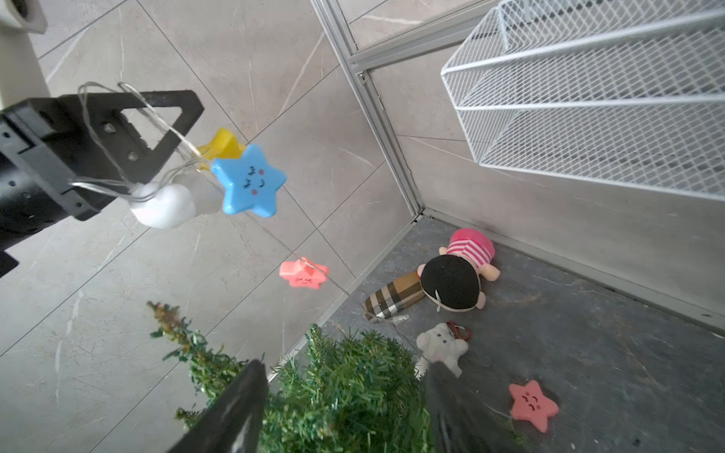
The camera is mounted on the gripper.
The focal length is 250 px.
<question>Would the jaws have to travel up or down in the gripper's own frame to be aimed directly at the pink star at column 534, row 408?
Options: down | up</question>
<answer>down</answer>
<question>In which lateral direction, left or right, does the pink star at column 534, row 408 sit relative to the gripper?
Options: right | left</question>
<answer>right</answer>
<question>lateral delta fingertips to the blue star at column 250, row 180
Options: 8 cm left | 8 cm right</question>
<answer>8 cm left</answer>
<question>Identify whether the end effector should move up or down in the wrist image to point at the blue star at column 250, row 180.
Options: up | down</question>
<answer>up</answer>
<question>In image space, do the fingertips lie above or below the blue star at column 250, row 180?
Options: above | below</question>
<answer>below</answer>
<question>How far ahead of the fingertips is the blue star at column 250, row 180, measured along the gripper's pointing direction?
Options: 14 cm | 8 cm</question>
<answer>14 cm</answer>
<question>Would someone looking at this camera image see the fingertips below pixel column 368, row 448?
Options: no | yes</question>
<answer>no</answer>
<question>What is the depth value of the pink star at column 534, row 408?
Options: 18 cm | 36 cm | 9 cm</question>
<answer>36 cm</answer>
